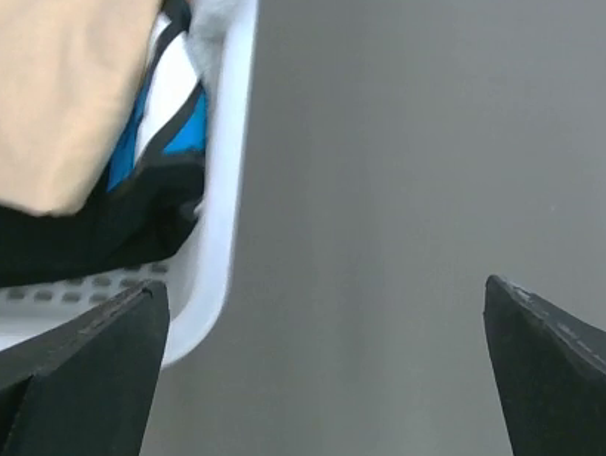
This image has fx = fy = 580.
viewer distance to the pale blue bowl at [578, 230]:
Not in frame
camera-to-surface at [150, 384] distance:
136 millimetres
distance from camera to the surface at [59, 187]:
282 millimetres
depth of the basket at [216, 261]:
240 millimetres
